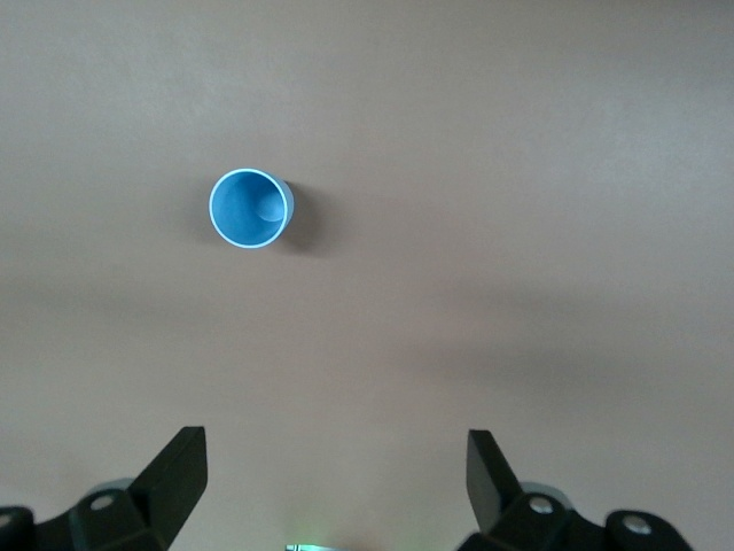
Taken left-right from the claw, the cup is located 127 mm to the left.
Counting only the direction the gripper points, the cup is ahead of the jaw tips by 379 mm.
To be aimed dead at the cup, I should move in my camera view up.
